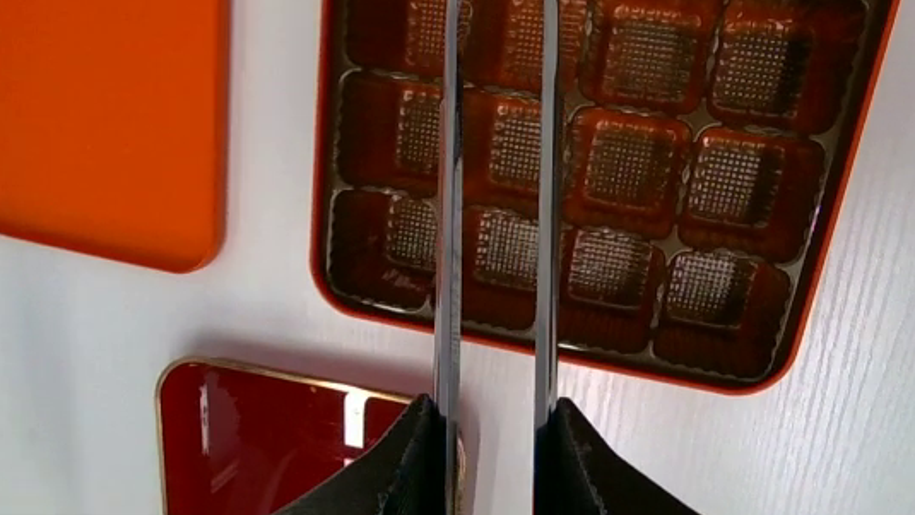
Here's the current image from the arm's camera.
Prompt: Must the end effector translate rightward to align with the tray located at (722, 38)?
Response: yes

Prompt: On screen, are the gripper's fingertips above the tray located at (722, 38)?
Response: no

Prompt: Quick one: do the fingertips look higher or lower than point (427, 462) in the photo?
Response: higher

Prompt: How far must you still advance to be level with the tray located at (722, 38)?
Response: 6 inches

